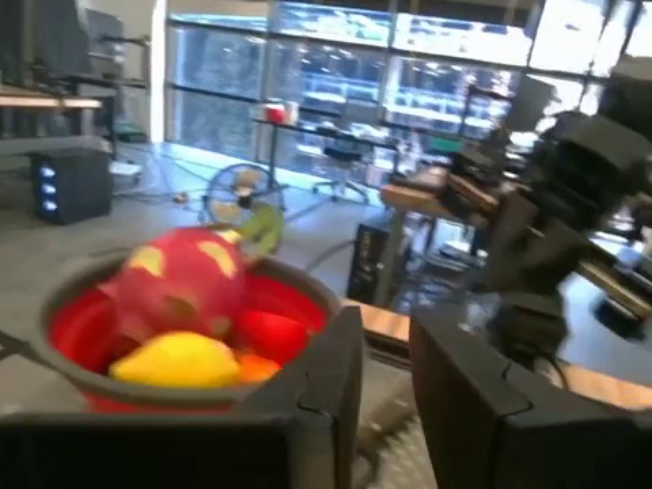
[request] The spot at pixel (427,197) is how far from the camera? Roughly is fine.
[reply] Approximately 1.8 m.
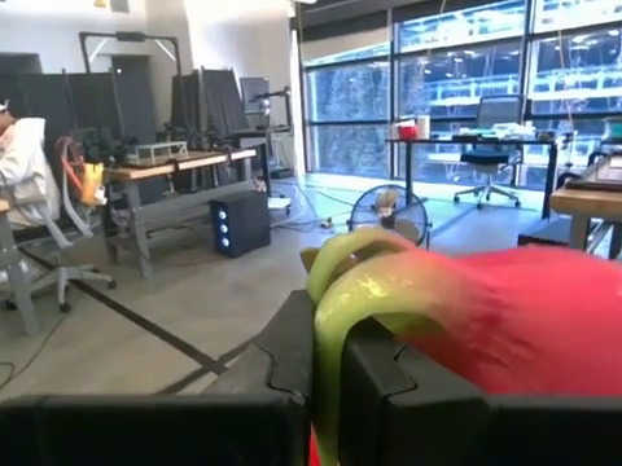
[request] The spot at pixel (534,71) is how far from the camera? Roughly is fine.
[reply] Approximately 3.9 m.
